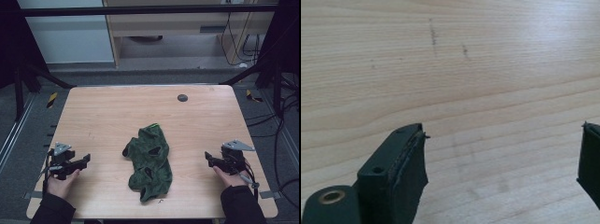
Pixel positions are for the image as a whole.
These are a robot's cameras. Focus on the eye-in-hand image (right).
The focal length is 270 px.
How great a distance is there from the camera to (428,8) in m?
0.225

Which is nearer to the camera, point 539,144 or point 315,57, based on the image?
point 539,144

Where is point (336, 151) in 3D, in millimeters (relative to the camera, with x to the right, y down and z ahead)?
(-62, 22, 153)

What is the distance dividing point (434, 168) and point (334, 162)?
2.13 inches

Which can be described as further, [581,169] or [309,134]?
[309,134]

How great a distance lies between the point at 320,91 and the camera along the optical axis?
0.577ft

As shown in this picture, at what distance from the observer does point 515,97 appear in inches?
6.87

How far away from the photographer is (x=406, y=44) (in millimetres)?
201

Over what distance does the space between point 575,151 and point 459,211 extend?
0.077m

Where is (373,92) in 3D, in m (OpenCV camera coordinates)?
(-0.048, -0.012, 0.176)

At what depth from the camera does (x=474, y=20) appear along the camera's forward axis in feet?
0.712

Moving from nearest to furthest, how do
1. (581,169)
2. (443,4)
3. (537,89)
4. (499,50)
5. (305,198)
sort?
(581,169) → (305,198) → (537,89) → (499,50) → (443,4)

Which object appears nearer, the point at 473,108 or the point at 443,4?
the point at 473,108

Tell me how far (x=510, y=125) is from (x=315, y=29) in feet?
0.516

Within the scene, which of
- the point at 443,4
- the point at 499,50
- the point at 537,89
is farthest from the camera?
the point at 443,4

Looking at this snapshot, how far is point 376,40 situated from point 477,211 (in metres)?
0.139

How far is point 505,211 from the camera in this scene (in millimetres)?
134

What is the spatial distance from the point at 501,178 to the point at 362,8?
0.171 metres

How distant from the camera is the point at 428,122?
0.536ft

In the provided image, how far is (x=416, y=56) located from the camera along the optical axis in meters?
0.194

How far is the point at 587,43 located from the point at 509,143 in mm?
114

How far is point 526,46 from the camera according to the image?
0.202 metres

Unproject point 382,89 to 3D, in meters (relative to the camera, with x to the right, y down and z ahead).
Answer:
(-0.043, -0.014, 0.178)
